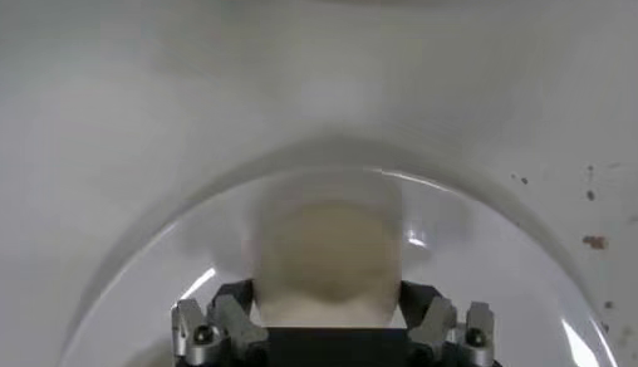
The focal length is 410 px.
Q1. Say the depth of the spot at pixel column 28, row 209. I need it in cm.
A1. Maybe 24.3 centimetres.

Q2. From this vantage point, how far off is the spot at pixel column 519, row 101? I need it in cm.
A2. It's about 27.3 centimetres away.

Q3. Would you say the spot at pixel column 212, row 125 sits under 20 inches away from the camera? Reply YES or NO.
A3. YES

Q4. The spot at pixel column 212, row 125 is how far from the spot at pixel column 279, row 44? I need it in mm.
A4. About 68 millimetres, straight-line.

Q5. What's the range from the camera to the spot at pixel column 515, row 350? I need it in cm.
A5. Close to 24.3 centimetres.

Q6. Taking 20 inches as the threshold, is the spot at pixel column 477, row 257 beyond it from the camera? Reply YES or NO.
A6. NO

